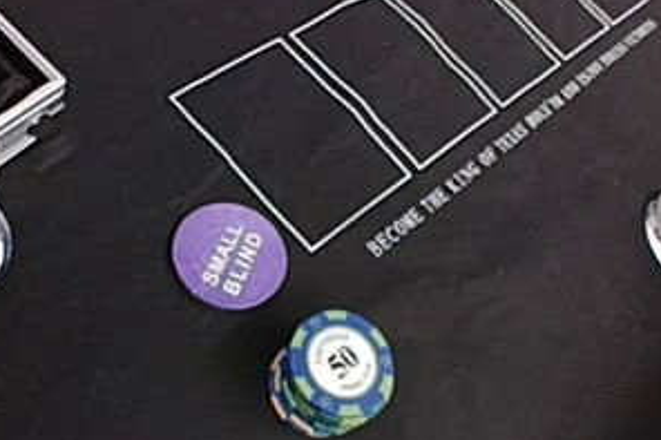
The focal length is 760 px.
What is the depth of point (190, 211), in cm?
30.8
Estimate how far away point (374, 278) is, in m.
0.325
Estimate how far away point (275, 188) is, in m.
0.326
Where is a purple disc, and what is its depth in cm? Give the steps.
Position in the image: (231, 255)
Edge pixels: (173, 256), (286, 256)
Span in pixels = 286 - 173 = 113 px
Actual span ≈ 4.6 cm
Depth = focal length * actual span / span in pixels = 760 * 4.6 / 113 = 30.9 cm
